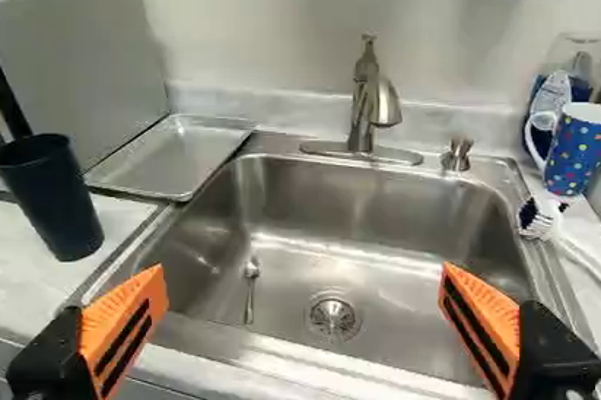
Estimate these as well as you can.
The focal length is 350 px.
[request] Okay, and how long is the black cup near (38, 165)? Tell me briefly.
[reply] around 0.180 m
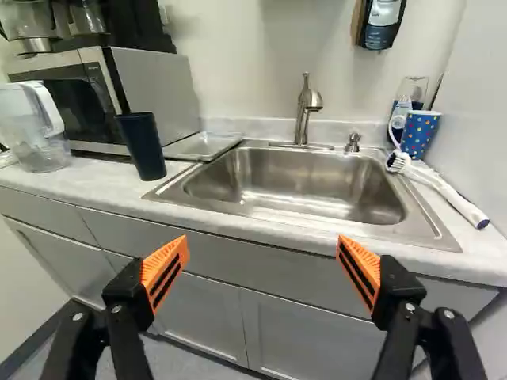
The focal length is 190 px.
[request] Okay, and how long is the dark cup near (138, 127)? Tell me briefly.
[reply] around 0.170 m
